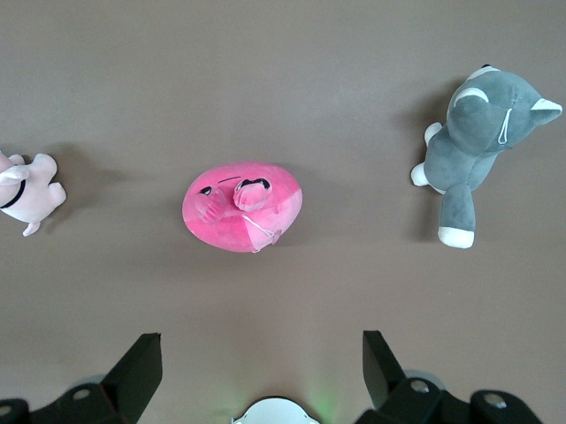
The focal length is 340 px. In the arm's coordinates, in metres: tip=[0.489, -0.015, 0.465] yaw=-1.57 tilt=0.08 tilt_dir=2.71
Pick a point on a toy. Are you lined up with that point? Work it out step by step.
Toy: pixel (240, 205)
Where the gripper would land: (283, 208)
Offset right in the image ≈ -0.053 m
Offset up in the image ≈ 0.017 m
Image right, in the arm's axes = (cos(yaw), sin(yaw)) = (cos(-1.57), sin(-1.57)) = (0.001, -1.000)
Image up, in the arm's axes = (-sin(yaw), cos(yaw)) = (1.000, 0.001)
Move = offset right × image right + offset up × image up = -0.053 × (0.001, -1.000) + 0.017 × (1.000, 0.001) = (0.017, 0.053) m
Target = tip + move = (0.489, -0.015) + (0.017, 0.053) = (0.506, 0.038) m
Distance to move = √(0.017² + 0.053²) = 0.056 m
Lined up (within 0.02 m)? 0.056 ≥ 0.02, so no
